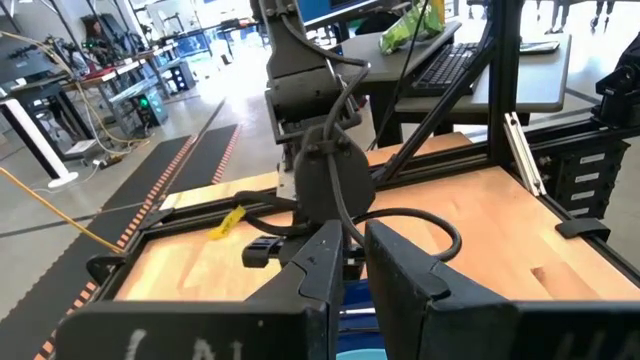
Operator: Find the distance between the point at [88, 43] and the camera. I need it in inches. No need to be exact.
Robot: 159
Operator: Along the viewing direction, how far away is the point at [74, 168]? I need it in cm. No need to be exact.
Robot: 364
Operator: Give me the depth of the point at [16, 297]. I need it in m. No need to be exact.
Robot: 1.91
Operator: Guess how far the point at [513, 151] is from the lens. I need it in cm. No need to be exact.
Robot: 56
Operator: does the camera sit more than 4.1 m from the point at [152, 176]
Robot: No.
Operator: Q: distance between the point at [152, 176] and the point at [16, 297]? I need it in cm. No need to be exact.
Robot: 134
